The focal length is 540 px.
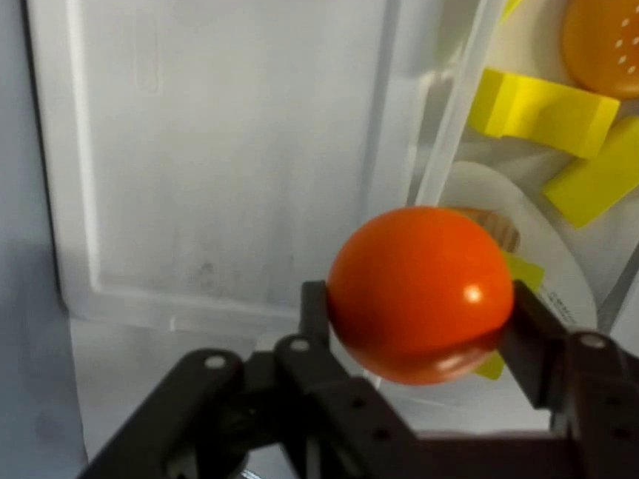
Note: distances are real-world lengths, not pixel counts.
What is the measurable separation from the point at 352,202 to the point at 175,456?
238 mm

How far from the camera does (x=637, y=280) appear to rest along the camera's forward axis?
1.078 ft

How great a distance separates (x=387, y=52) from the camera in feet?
0.923

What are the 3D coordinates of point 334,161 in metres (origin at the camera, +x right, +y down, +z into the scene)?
(0.008, -0.044, 0.308)

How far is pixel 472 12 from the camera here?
0.270 m

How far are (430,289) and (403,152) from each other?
171mm

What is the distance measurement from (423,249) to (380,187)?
0.545 feet

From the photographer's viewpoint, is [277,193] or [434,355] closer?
[434,355]

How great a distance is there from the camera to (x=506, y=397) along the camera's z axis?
0.365 metres

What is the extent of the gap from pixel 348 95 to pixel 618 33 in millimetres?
133

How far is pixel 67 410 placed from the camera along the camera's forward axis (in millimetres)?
375

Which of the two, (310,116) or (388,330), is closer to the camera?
(388,330)

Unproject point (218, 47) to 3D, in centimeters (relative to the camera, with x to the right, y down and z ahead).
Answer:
(-5.4, -10.3, 29.1)

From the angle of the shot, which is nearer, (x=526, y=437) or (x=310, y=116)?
(x=526, y=437)

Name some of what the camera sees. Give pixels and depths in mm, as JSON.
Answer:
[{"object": "orange ball", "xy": [421, 293], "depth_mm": 139}]

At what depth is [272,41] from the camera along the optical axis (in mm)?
288

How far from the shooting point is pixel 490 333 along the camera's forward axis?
0.144 m

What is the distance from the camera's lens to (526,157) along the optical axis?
304 millimetres
